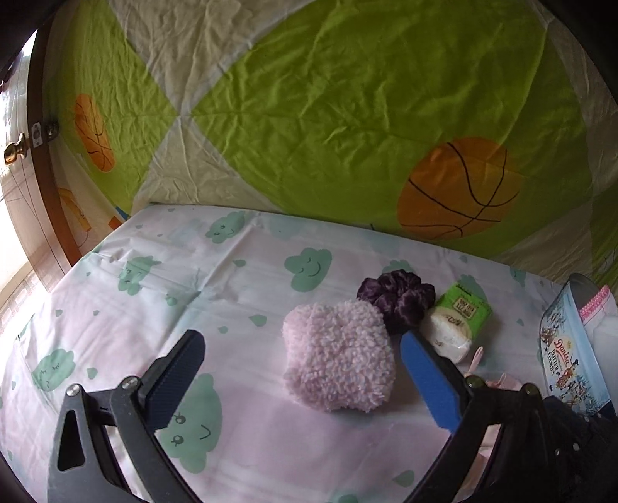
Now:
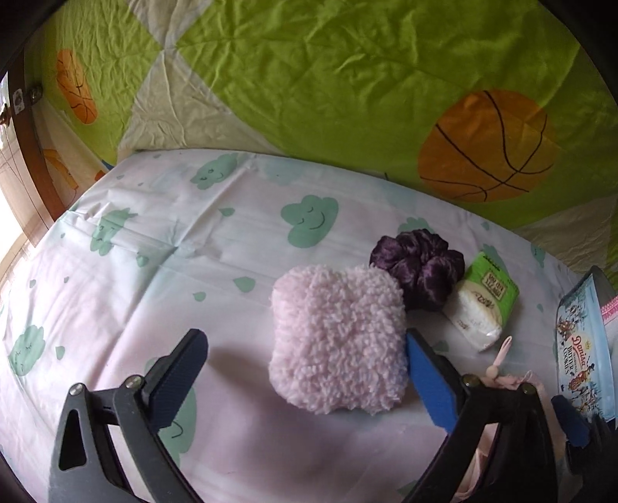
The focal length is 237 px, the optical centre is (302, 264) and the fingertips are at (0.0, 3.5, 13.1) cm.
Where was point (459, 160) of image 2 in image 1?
[432, 206]
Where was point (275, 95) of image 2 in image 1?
[276, 164]
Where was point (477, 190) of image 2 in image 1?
[453, 229]
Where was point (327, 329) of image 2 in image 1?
[323, 346]
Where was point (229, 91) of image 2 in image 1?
[237, 158]
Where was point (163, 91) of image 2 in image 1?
[180, 153]
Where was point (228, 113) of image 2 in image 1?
[237, 177]
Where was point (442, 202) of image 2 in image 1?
[422, 243]
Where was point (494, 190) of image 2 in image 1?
[468, 226]
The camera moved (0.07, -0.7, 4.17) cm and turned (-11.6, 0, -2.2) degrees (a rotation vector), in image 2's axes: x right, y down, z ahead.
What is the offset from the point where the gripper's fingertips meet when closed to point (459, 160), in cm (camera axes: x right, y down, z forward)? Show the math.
Same point in image 1: (432, 206)
Lens distortion: too large to triangulate
Depth by eye ≈ 16.5 cm
Right of the camera ≈ 14.3 cm
Down from the camera ≈ -9.5 cm
Offset = (right, down, depth) - fingertips = (14.3, -9.5, 16.5) - (0.0, 3.5, 13.1) = (14.3, -13.0, 3.4) cm
Would closing now pinch that exact spot? no
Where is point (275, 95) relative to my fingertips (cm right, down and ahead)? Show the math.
Same point in image 1: (276, 164)
Lens distortion: too large to triangulate
Depth by eye ≈ 16.2 cm
Right of the camera ≈ -2.3 cm
Down from the camera ≈ -14.3 cm
Offset = (right, down, depth) - fingertips = (-2.3, -14.3, 16.2) - (0.0, 3.5, 13.1) = (-2.3, -17.8, 3.1) cm
Would closing now pinch that exact spot? no
